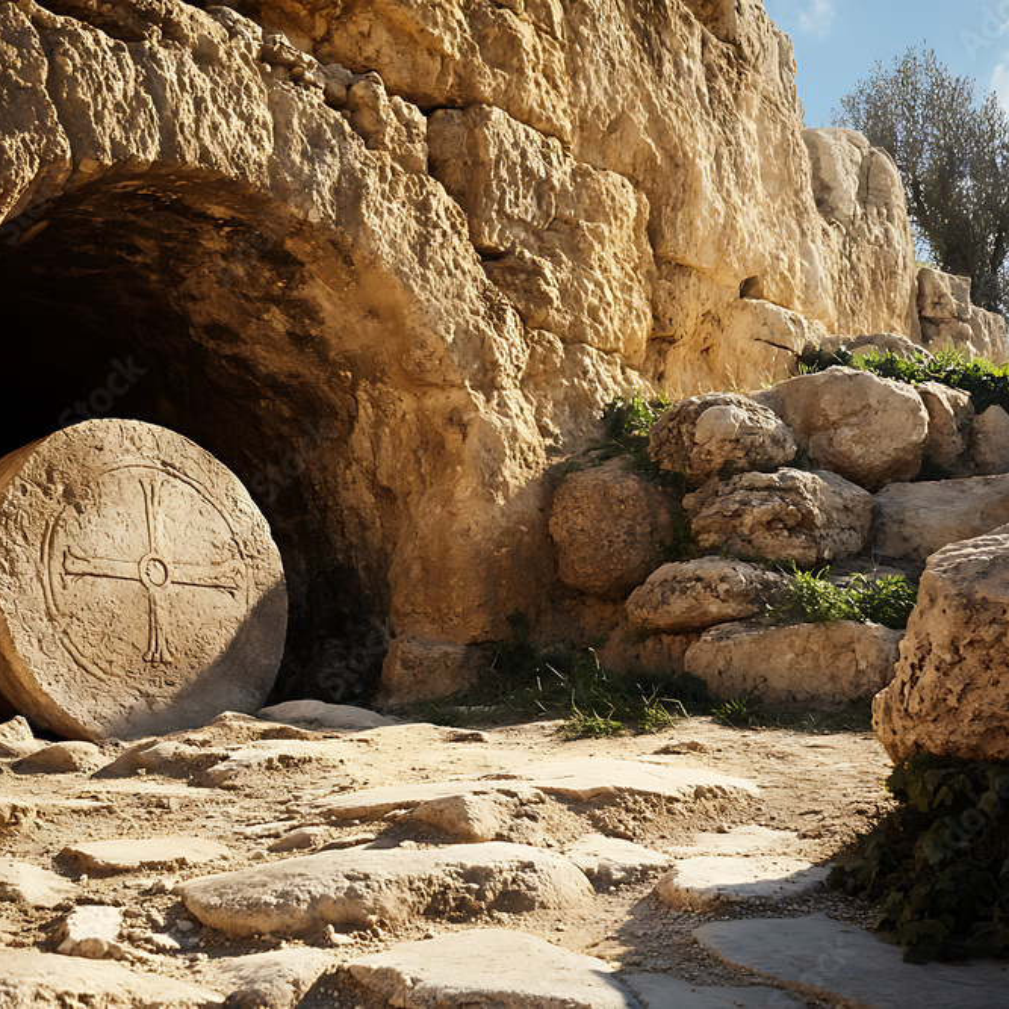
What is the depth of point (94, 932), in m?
2.021
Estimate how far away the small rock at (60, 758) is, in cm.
361.5
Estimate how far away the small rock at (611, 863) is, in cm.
259.6
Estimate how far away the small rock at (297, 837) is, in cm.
270.9
